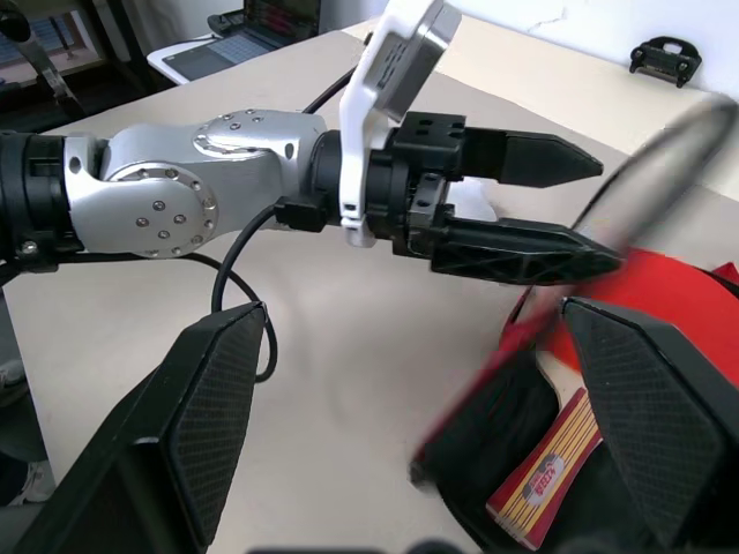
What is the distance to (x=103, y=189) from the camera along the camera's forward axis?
0.637ft

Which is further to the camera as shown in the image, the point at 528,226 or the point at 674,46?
the point at 674,46

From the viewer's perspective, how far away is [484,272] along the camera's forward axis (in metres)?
0.194

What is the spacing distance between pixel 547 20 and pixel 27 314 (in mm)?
776

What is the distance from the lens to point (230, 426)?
0.080 m

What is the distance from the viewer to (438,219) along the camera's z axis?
0.623ft

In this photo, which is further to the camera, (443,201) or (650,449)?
(443,201)

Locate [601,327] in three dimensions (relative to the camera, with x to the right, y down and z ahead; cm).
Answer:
(4.6, 1.0, 8.9)

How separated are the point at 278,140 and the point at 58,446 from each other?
25.7 cm

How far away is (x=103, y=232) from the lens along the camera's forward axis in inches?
8.11

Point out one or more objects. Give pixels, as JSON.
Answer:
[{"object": "paddle", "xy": [663, 293]}]

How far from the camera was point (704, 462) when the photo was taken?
0.061 meters

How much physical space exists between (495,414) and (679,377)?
224 mm

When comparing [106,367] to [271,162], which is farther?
[106,367]

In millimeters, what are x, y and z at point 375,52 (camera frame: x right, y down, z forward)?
(5, -84, 169)

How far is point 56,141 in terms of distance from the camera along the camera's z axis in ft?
0.665

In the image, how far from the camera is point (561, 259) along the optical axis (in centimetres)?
17.9

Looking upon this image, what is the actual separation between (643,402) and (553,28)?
0.780m
